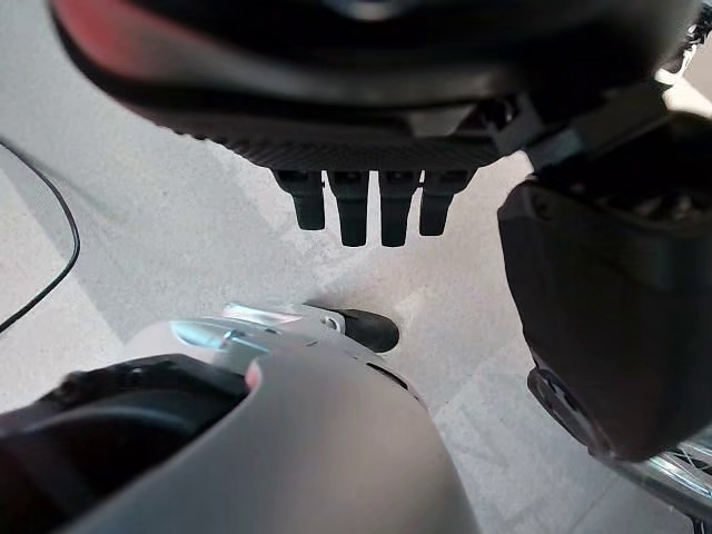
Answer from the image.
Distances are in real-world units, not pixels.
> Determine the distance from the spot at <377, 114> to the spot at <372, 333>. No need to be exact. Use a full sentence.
The real-world distance between the spot at <377, 114> and the spot at <372, 333> is approximately 495 mm.
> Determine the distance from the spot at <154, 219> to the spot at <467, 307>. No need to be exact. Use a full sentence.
The real-world distance between the spot at <154, 219> and the spot at <467, 307> is approximately 559 mm.
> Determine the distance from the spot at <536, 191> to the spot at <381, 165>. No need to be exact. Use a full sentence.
The real-world distance between the spot at <536, 191> and the spot at <381, 165> is approximately 36 mm.
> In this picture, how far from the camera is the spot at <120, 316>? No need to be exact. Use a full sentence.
The z-distance from the camera to the spot at <120, 316> is 562 mm.
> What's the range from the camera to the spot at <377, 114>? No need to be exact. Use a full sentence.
The spot at <377, 114> sits 57 mm from the camera.
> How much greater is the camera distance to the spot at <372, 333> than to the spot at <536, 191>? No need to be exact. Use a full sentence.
The distance from the camera to the spot at <372, 333> exceeds that to the spot at <536, 191> by 474 mm.
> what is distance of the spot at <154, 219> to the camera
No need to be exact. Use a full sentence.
Seen from the camera, the spot at <154, 219> lies at a depth of 577 mm.
